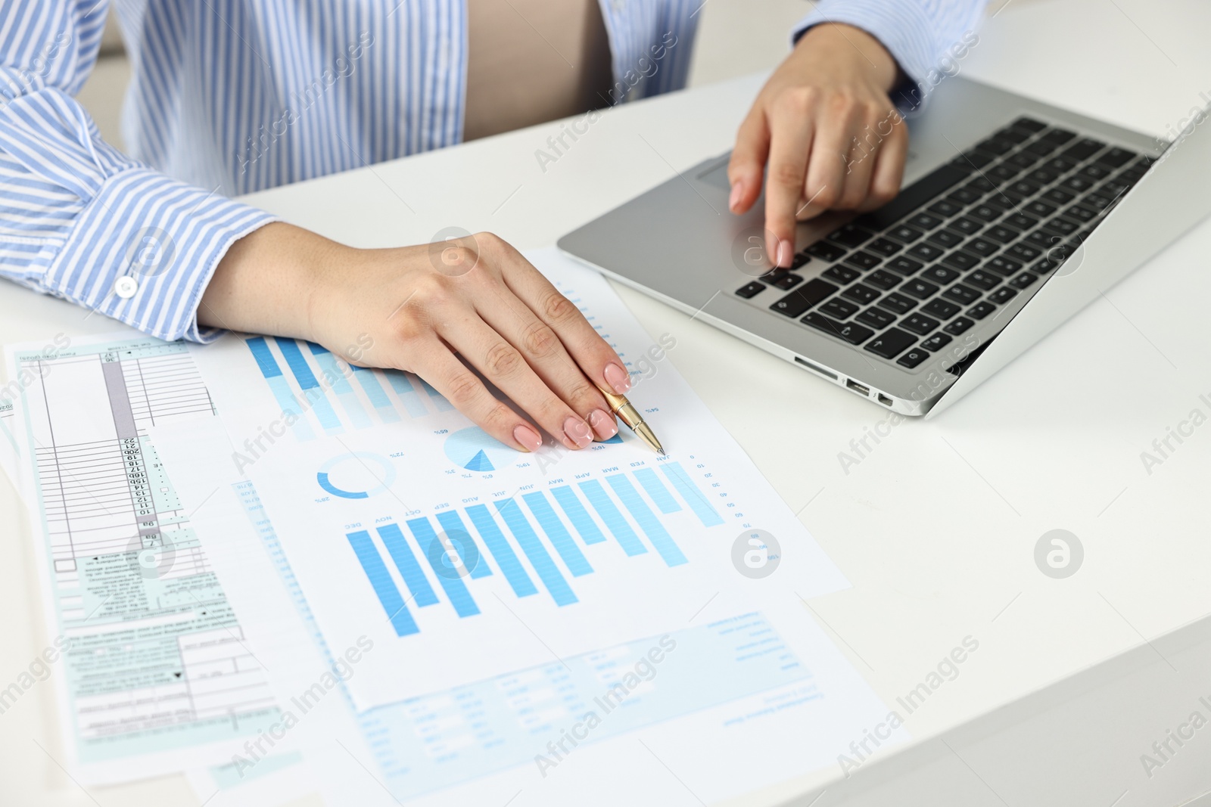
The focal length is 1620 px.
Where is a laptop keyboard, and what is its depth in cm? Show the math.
Position in the image: (954, 241)
Opposite edges: (801, 321), (1150, 157)
Size in the image = sqrt((1150 - 801)^2 + (321 - 157)^2) = 386 px
Real size ≈ 21.0 cm
Depth = focal length * real size / size in the image = 1620 * 21.0 / 386 = 88.1 cm
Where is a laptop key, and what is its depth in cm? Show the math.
Position in the image: (838, 328)
Opposite edges: (801, 320), (872, 335)
Size in the image = sqrt((872 - 801)^2 + (335 - 320)^2) = 73 px
Real size ≈ 3.7 cm
Depth = focal length * real size / size in the image = 1620 * 3.7 / 73 = 82.1 cm
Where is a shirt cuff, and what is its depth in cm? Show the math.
Position in the image: (150, 253)
Opposite edges: (44, 290), (264, 212)
Size in the image = sqrt((264 - 44)^2 + (290 - 212)^2) = 233 px
Real size ≈ 11.9 cm
Depth = focal length * real size / size in the image = 1620 * 11.9 / 233 = 82.7 cm
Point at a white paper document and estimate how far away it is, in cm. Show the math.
Position in the image: (498, 512)
Opposite edges: (231, 464), (837, 570)
Size in the image = sqrt((837 - 231)^2 + (570 - 464)^2) = 615 px
Real size ≈ 27.1 cm
Depth = focal length * real size / size in the image = 1620 * 27.1 / 615 = 71.4 cm
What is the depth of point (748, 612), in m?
0.678
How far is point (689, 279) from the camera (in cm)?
86.0
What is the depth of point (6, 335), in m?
0.807
